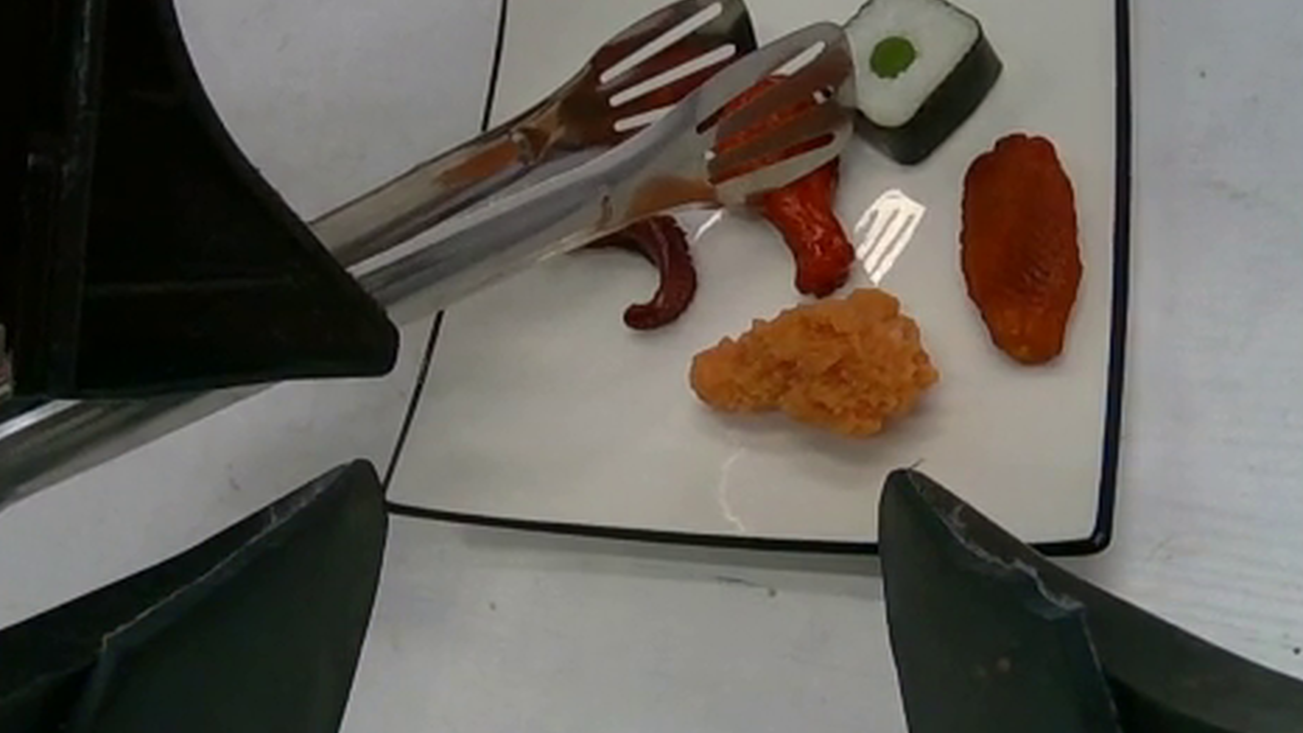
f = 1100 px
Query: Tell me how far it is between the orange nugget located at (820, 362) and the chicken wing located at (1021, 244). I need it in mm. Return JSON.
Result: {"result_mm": 63}
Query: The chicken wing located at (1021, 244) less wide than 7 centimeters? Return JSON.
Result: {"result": true}
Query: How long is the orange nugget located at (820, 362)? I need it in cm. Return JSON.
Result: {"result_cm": 6.0}
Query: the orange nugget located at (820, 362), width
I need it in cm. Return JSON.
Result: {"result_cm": 3.5}
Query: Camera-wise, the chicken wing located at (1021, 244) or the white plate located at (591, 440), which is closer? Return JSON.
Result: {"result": "chicken wing"}
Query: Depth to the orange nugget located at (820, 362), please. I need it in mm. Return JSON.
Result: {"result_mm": 282}
